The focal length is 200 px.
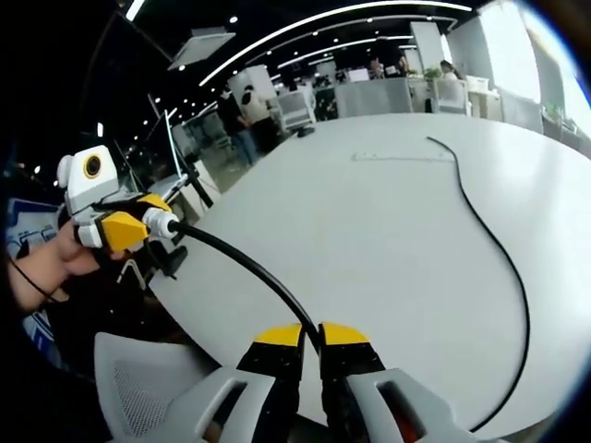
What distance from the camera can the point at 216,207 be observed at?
0.617 m

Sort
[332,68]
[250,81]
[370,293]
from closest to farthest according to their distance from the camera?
[370,293]
[332,68]
[250,81]

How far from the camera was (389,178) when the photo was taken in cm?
41.2

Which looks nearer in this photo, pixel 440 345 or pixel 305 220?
pixel 440 345

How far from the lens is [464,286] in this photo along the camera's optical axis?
18.3 centimetres

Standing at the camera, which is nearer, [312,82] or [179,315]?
[179,315]

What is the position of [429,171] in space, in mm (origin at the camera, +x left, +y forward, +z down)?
(-298, 382, -139)

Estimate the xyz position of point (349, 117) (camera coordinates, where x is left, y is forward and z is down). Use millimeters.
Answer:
(-262, 990, -655)

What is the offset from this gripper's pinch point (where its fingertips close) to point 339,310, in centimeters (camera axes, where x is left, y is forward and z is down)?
(-4.1, 11.0, 4.3)

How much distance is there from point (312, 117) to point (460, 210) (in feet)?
9.005

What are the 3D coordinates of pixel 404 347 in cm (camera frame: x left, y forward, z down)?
(-11.1, 16.9, 13.2)

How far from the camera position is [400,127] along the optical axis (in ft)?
2.128

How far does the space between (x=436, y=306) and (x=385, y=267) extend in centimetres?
9.5

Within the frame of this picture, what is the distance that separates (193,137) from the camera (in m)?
4.197

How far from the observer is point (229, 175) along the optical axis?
3.418 meters

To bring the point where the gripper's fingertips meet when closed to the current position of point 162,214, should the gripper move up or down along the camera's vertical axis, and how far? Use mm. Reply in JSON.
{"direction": "up", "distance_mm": 72}

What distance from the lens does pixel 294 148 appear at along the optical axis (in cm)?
81.4

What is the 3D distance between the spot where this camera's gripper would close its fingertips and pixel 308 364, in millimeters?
118

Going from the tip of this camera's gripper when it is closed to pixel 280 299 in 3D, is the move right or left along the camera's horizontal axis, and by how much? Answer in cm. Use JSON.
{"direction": "left", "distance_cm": 4.1}

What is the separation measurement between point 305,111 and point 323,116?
0.980ft

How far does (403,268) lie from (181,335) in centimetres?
69.2

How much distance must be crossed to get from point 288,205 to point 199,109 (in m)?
5.695

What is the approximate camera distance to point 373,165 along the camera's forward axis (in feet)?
1.567

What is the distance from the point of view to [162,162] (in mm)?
561

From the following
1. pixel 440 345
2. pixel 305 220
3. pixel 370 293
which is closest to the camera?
pixel 440 345

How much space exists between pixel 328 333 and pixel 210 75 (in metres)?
5.876

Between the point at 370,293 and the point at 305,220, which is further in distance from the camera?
the point at 305,220
